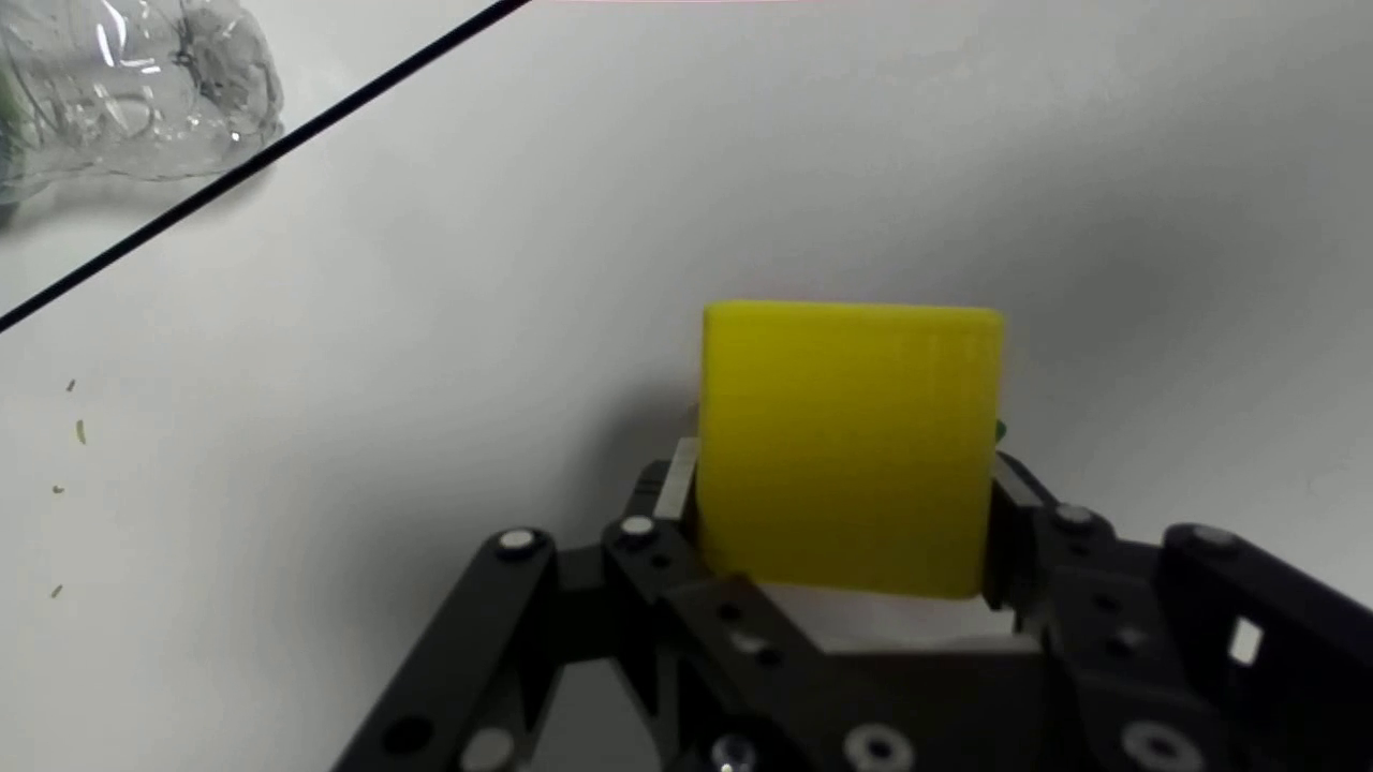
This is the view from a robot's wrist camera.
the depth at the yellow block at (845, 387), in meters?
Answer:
0.135 m
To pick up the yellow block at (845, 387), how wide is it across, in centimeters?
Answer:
5.3 cm
